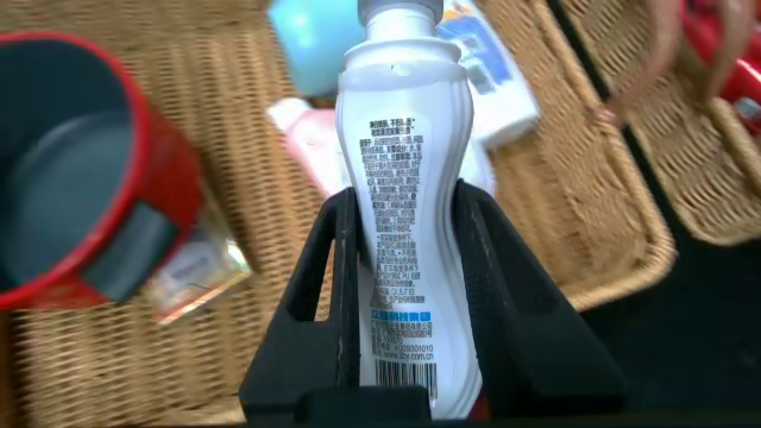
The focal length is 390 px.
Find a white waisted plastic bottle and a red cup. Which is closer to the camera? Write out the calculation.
White waisted plastic bottle: pixel (406, 102), depth ≈ 10.6 cm
Red cup: pixel (101, 170), depth ≈ 25.2 cm
Comparison: 10.6 < 25.2
Closer to the camera: white waisted plastic bottle
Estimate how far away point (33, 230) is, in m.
0.24
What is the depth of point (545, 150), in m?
0.28
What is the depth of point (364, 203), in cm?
11.3
